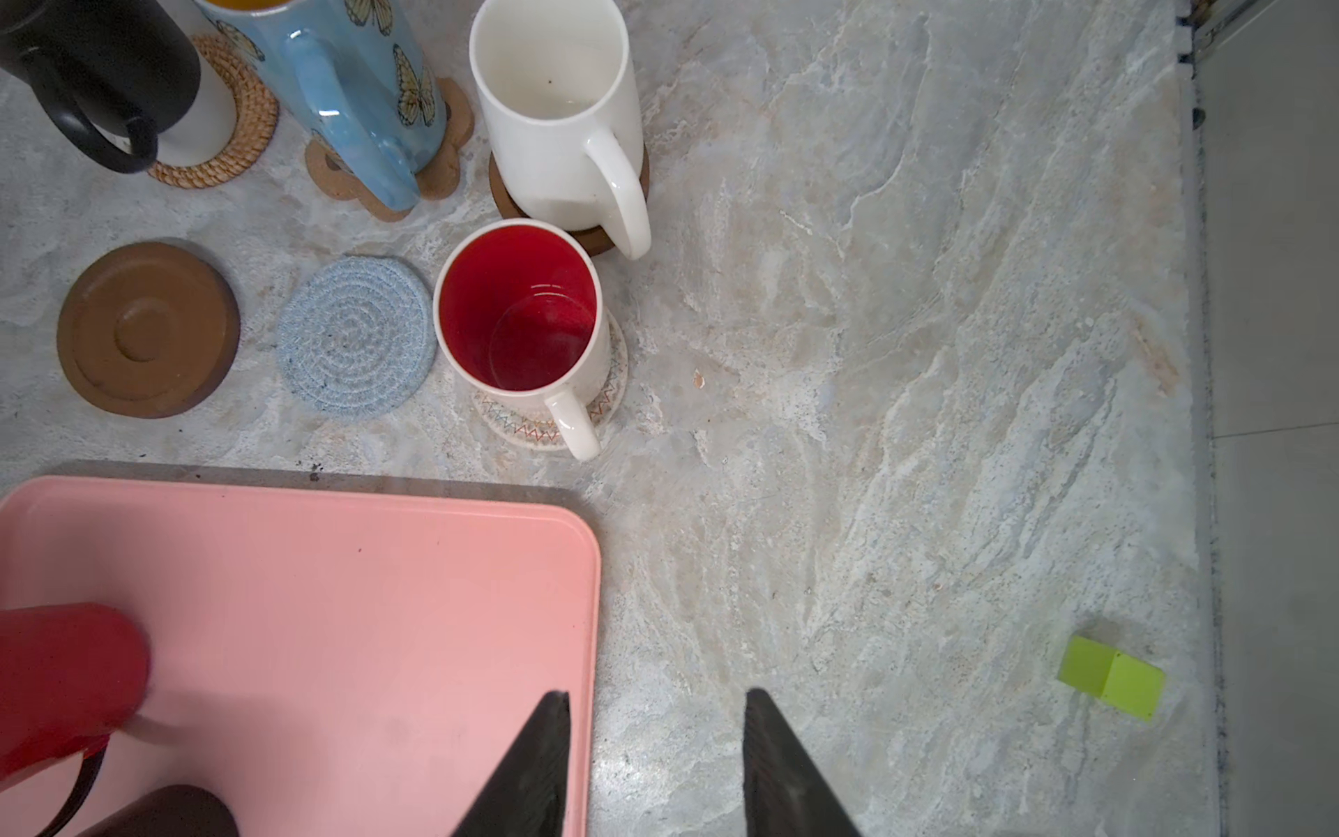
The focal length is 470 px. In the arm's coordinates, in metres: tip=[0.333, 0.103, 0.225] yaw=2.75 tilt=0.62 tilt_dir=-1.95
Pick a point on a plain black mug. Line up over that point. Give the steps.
Plain black mug: pixel (104, 59)
Spot straight below the gripper: (643, 586)
Gap right in the picture ≈ -0.287 m
Gap up in the picture ≈ 0.269 m
Picture right, in the arm's axes = (cos(yaw), sin(yaw)) = (cos(2.75), sin(2.75)) = (-0.924, 0.382)
Picture up, in the arm's axes = (-sin(yaw), cos(yaw)) = (-0.382, -0.924)
Move = gap right · picture right + gap up · picture up = -0.287 · (-0.924, 0.382) + 0.269 · (-0.382, -0.924) = (0.162, -0.358) m
Goal = tip + move = (0.333, 0.103) + (0.162, -0.358) = (0.495, -0.255) m
Distance to move = √(0.162² + (-0.358)²) = 0.393 m
Lined up before the move (within 0.02 m)? 0.393 ≥ 0.02, so no
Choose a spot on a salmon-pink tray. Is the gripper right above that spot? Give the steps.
Salmon-pink tray: pixel (365, 632)
Spot straight below the gripper: (643, 586)
Gap right in the picture ≈ -0.178 m
Gap up in the picture ≈ -0.026 m
Picture right, in the arm's axes = (cos(yaw), sin(yaw)) = (cos(2.75), sin(2.75)) = (-0.924, 0.382)
Picture up, in the arm's axes = (-sin(yaw), cos(yaw)) = (-0.382, -0.924)
Move = gap right · picture right + gap up · picture up = -0.178 · (-0.924, 0.382) + (-0.026) · (-0.382, -0.924) = (0.174, -0.044) m
Goal = tip + move = (0.333, 0.103) + (0.174, -0.044) = (0.507, 0.059) m
Distance to move = √(0.174² + (-0.044)²) = 0.179 m
Lined up (within 0.02 m)? 0.179 ≥ 0.02, so no
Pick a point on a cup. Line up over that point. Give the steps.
Cup: pixel (551, 62)
Spot straight below the gripper: (643, 586)
Gap right in the picture ≈ -0.055 m
Gap up in the picture ≈ 0.290 m
Picture right, in the arm's axes = (cos(yaw), sin(yaw)) = (cos(2.75), sin(2.75)) = (-0.924, 0.382)
Picture up, in the arm's axes = (-sin(yaw), cos(yaw)) = (-0.382, -0.924)
Move = gap right · picture right + gap up · picture up = -0.055 · (-0.924, 0.382) + 0.290 · (-0.382, -0.924) = (-0.060, -0.289) m
Goal = tip + move = (0.333, 0.103) + (-0.060, -0.289) = (0.273, -0.186) m
Distance to move = √((-0.060)² + (-0.289)²) = 0.295 m
Lined up before the move (within 0.02 m)? 0.295 ≥ 0.02, so no
